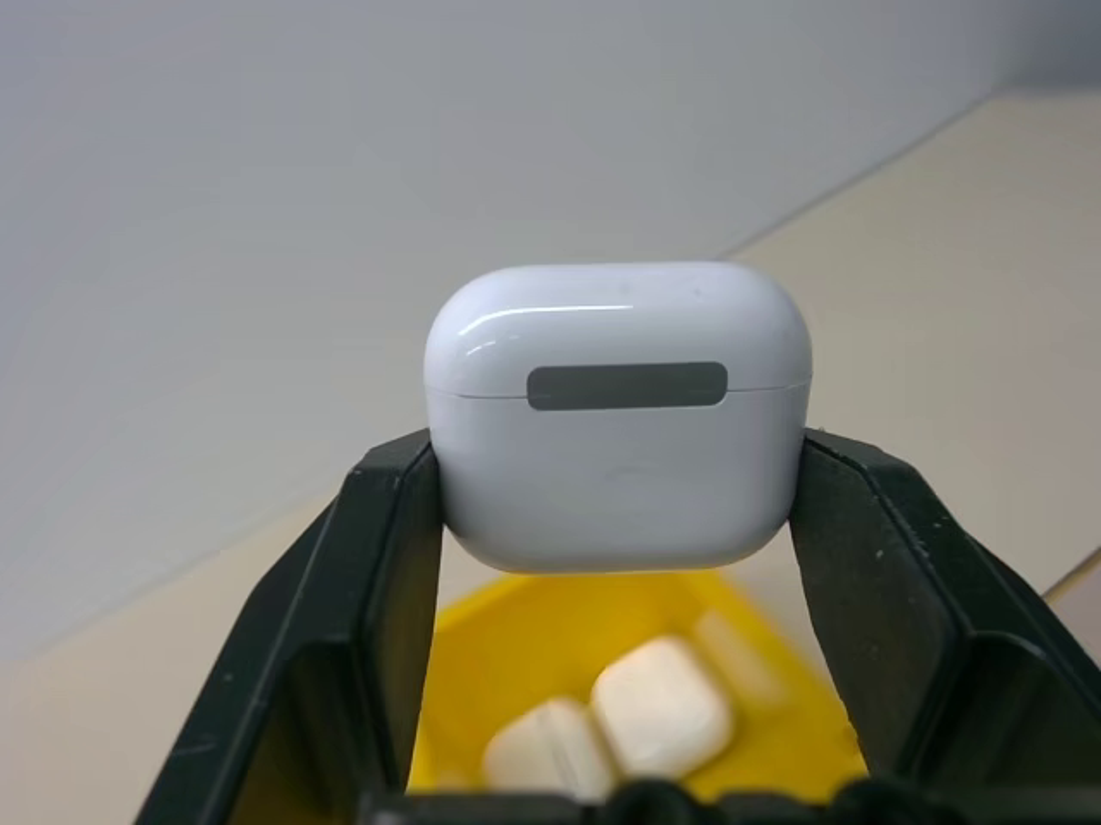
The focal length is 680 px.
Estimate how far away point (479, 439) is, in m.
0.086
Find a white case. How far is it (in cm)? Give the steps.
Position in the image: (616, 404)
Edge pixels: (428, 422), (805, 412)
Size in the image = √((805 − 428)² + (422 − 412)²) = 377 px
Physical size ≈ 4.9 cm
Depth = focal length × physical size / size in the image = 680 × 4.9 / 377 = 8.8 cm
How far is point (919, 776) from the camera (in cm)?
6.6
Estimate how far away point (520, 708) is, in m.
0.260
